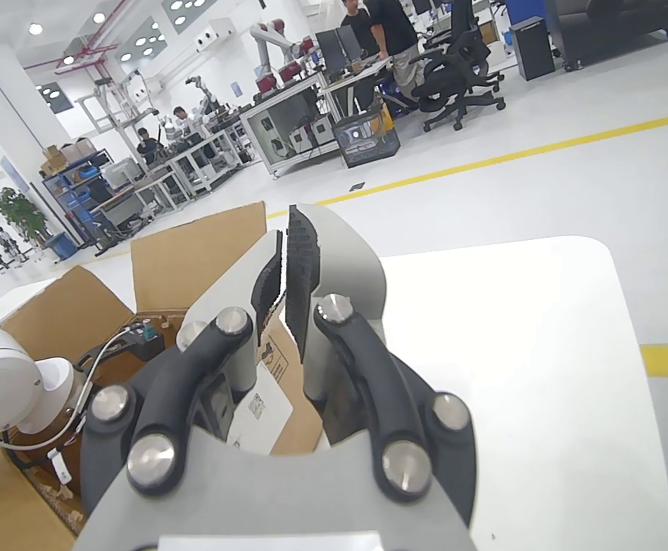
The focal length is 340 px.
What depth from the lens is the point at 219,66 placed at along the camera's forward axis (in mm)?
5211

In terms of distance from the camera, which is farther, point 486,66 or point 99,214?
point 99,214

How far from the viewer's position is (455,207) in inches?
72.93

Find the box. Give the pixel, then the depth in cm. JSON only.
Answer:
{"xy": [180, 260], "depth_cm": 42.0}

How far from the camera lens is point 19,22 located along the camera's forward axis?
3.835 m

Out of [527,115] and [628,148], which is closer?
[628,148]

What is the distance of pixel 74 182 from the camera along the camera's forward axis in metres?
3.836

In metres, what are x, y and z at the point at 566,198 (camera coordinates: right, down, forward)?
(1.008, -0.329, 1.534)

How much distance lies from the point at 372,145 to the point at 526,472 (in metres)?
2.922

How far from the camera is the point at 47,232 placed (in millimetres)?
4139

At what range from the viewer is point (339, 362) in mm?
82

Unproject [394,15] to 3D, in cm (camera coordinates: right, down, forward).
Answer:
(52.4, -217.7, 265.6)

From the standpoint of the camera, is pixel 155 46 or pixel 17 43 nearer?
pixel 17 43

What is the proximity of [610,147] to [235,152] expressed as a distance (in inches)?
177.34

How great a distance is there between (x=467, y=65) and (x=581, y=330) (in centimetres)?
277.0

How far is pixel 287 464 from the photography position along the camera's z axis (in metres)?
0.061

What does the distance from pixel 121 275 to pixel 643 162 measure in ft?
13.380

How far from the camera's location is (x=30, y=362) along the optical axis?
297mm
